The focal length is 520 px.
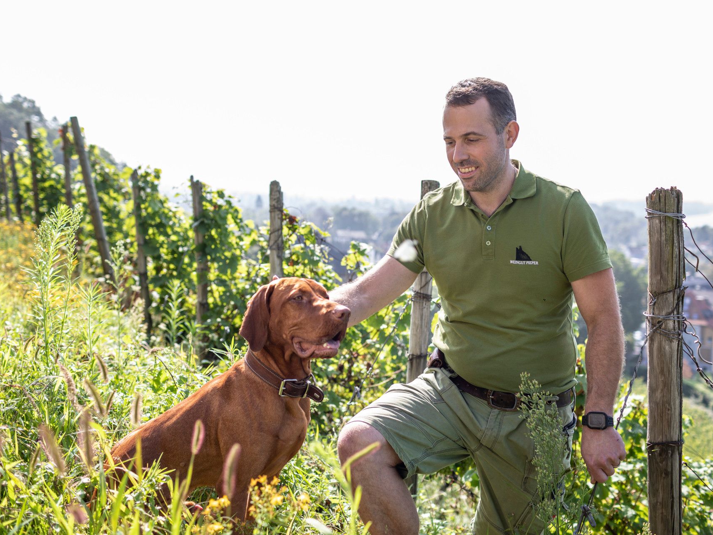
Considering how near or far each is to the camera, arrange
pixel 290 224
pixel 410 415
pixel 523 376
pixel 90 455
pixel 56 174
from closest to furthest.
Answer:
pixel 90 455
pixel 523 376
pixel 410 415
pixel 290 224
pixel 56 174

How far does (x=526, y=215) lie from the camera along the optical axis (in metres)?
2.75

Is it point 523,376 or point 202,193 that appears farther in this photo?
point 202,193

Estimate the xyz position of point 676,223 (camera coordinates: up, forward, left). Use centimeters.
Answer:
(22, 267, -162)

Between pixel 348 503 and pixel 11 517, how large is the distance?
1437 mm

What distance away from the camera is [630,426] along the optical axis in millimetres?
3755

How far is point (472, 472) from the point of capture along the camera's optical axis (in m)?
3.79

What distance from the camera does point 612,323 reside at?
8.31 feet

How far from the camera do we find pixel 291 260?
5335 mm

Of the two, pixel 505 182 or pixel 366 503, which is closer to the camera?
pixel 366 503

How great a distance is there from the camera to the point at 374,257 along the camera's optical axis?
6.09 meters

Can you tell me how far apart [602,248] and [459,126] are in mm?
957

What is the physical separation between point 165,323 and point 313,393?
4359mm

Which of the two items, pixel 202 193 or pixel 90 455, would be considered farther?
pixel 202 193

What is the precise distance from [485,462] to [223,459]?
4.48 ft

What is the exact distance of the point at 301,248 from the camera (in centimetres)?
525

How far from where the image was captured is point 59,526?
5.14 feet

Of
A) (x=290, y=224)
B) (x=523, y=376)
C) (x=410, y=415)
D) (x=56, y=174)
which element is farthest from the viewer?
(x=56, y=174)

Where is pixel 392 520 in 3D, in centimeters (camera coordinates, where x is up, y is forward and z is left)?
(-112, 232, -16)

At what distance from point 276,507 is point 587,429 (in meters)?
1.46

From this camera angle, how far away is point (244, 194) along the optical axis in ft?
20.8

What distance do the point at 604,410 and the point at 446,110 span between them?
1697mm

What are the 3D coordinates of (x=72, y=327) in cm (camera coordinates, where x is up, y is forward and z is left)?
(-37, 324, 176)
